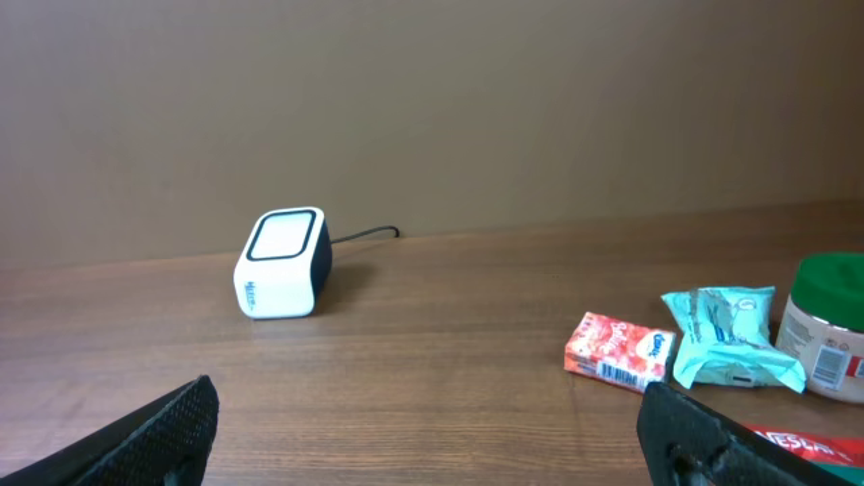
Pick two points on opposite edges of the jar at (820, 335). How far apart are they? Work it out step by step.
Actual size ≈ 9.6 cm
Opposite edges: (820, 254), (820, 393)
Size in the image = 393 - 254 = 139 px
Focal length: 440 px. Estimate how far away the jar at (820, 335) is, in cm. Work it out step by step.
Depth = focal length * actual size / size in the image = 440 * 9.6 / 139 = 30.4 cm
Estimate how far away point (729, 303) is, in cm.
36.5
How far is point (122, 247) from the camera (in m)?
0.707
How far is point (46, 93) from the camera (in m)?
0.601
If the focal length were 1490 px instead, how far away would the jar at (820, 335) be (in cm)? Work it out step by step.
Depth = focal length * actual size / size in the image = 1490 * 9.6 / 139 = 102.9 cm
